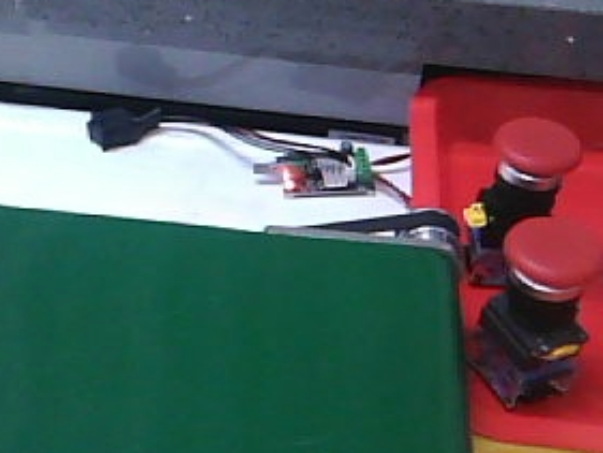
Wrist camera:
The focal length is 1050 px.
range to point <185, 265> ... 40.2 centimetres
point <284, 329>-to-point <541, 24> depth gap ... 16.5 centimetres
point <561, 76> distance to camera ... 56.3 centimetres
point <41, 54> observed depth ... 59.7 centimetres
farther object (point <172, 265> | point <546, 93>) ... point <546, 93>
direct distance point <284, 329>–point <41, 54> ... 29.1 centimetres
